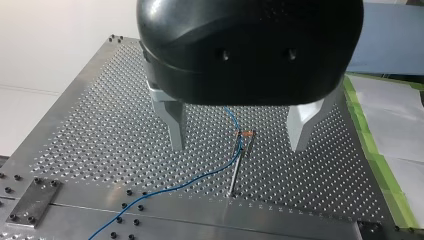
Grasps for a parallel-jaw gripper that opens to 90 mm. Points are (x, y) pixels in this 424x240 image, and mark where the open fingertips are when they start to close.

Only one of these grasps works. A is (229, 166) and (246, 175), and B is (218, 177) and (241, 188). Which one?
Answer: A

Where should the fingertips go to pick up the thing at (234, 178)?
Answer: [[229, 170], [243, 176]]

